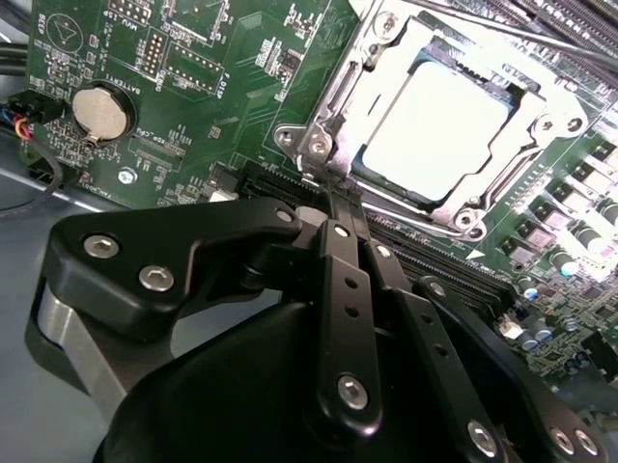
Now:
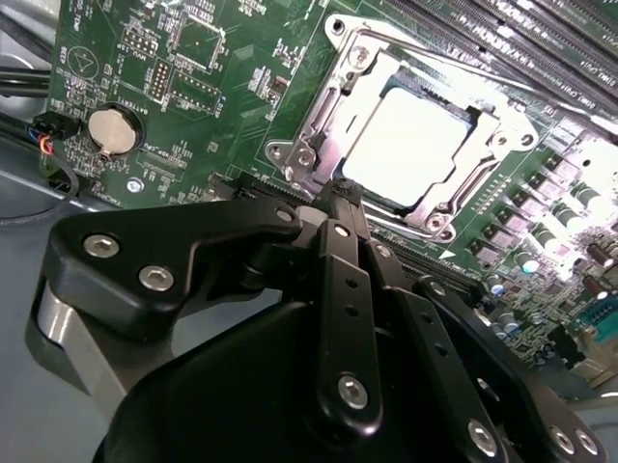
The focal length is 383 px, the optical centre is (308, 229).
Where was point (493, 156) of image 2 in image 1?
[536, 144]
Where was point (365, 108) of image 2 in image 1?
[391, 86]
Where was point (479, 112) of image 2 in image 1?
[522, 91]
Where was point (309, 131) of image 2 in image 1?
[325, 114]
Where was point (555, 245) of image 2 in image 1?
[599, 245]
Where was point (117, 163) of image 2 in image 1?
[106, 151]
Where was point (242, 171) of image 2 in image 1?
[248, 159]
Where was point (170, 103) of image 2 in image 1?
[166, 81]
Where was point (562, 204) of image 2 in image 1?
[608, 198]
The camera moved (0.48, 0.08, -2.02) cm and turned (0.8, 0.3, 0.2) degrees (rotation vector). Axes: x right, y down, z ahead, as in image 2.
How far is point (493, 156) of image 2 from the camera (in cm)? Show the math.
In image 1: (536, 144)
Lens distortion: small
With the camera's turn undone = (536, 144) rotated by (-0.8, -0.3, -0.2) degrees = (532, 149)
Parallax in x = 532 - 493 = 39 px
Pixels from centre = 532 - 308 = 224 px
Depth = (focal length * move right - pixels from centre * move ahead) / parallax = (383 * 0.48 - 224 * (-2.02)) / 39 = (183.84 - (-452.48)) / 39 = 636.32 / 39 = 16.3 cm
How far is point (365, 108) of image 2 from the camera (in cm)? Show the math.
In image 1: (391, 86)
Lens distortion: small
With the camera's turn undone = (391, 86) rotated by (-0.8, -0.3, -0.2) degrees = (388, 92)
Parallax in x = 388 - 365 = 23 px
Pixels from centre = 388 - 308 = 80 px
Depth = (focal length * move right - pixels from centre * move ahead) / parallax = (383 * 0.48 - 80 * (-2.02)) / 23 = (183.84 - (-161.6)) / 23 = 345.44 / 23 = 15.0 cm
